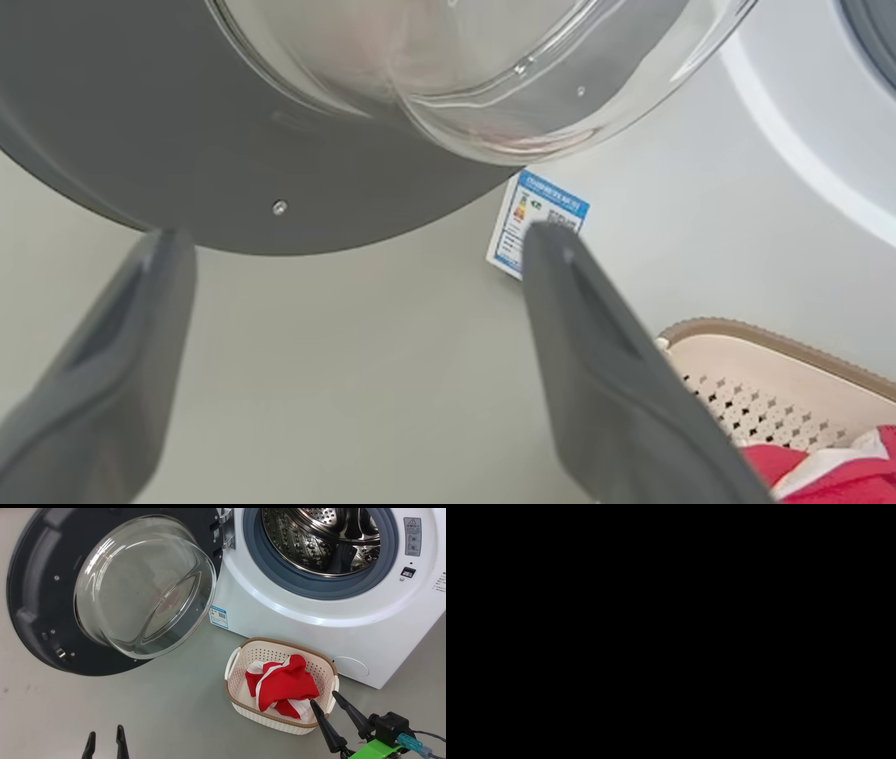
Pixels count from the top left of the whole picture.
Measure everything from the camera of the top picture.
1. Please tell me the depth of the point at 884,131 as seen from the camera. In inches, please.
22.5 inches
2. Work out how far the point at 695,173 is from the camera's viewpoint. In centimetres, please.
65.2 centimetres
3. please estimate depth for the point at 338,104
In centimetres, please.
35.7 centimetres
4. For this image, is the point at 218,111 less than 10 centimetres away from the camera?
No
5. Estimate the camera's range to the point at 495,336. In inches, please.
29.3 inches
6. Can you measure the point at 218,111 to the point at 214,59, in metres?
0.027 metres
